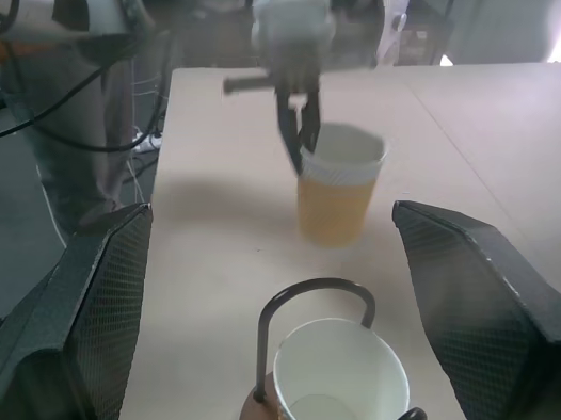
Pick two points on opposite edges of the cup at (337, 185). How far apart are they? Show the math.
Actual span ~ 5.9 cm
Edges: (301, 174), (370, 196)
Span in pixels = sqrt((370 - 301)**2 + (196 - 174)**2) = 72 px
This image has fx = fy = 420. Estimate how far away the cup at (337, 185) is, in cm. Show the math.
Depth = focal length * actual span / span in pixels = 420 * 5.9 / 72 = 34.4 cm
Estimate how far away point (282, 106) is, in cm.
32.1
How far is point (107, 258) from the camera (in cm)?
7.3
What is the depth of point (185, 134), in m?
0.567
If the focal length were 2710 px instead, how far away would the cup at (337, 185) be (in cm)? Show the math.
Depth = focal length * actual span / span in pixels = 2710 * 5.9 / 72 = 222.1 cm
